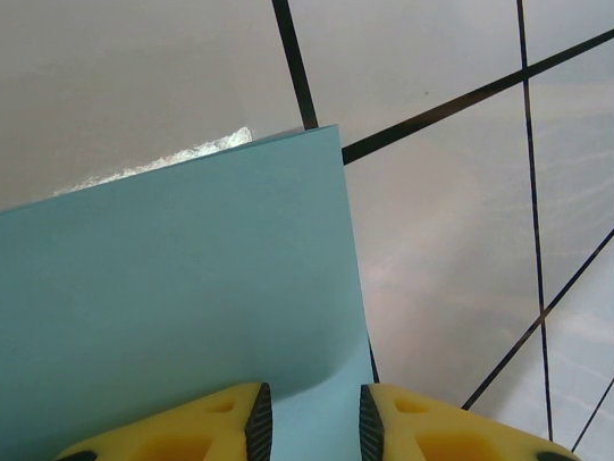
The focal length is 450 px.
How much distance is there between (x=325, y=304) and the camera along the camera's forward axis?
0.344 feet

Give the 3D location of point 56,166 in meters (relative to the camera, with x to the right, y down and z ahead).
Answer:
(-0.037, -0.009, 0.066)

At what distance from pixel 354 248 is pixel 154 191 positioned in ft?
0.167

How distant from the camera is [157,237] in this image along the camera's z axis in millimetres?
77

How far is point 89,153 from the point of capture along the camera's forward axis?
69mm

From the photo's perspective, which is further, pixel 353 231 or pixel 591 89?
pixel 591 89

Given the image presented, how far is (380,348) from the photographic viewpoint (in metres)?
0.120

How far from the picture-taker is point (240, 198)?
8.7cm

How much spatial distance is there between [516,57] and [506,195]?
1.82 inches

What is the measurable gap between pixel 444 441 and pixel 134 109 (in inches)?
2.83

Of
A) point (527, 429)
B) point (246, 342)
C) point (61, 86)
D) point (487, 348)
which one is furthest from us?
point (527, 429)

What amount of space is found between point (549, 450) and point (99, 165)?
7.9 cm

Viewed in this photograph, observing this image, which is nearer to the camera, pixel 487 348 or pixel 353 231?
pixel 353 231

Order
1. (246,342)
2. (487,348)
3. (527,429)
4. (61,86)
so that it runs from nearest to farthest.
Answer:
(61,86) < (246,342) < (487,348) < (527,429)

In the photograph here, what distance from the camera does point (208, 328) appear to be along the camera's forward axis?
0.085 metres

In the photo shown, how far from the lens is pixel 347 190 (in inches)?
4.16

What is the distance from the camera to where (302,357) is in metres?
0.102

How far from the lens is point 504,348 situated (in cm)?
16.9

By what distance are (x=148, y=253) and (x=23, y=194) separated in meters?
0.021

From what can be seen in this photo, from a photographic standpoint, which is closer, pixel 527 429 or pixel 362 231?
pixel 362 231

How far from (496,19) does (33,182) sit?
0.137 m

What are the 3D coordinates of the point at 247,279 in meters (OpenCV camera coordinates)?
(-0.012, 0.010, 0.090)

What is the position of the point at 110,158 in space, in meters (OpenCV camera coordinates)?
(-0.031, -0.011, 0.071)
